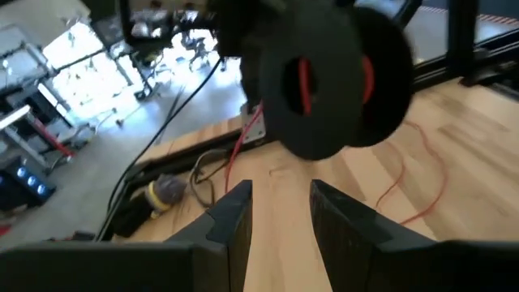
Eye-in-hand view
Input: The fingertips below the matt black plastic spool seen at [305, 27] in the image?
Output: Yes.
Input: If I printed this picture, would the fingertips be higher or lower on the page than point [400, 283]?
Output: Higher.
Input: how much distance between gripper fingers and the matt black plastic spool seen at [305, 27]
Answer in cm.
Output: 8.1cm.
